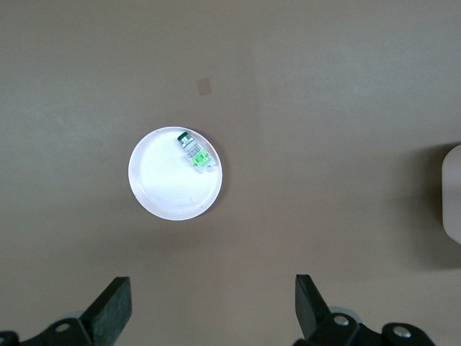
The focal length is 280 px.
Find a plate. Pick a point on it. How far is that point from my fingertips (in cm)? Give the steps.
Where the fingertips would meet: pixel (215, 281), depth ~ 16.4 cm
Plate: pixel (168, 187), depth ~ 56.4 cm
Forward = object depth - fingertip depth = 56.4 - 16.4 = 40.0 cm
Right of the fingertips ~ -11.8 cm
Down from the fingertips ~ -4.0 cm
Straight-line distance = sqrt(forward**2 + right**2 + down**2) = sqrt(40.0**2 + (-11.8)**2 + (-4.0)**2) = 41.9 cm
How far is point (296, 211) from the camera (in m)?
0.561
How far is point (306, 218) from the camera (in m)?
0.562
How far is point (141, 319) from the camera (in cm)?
61.4
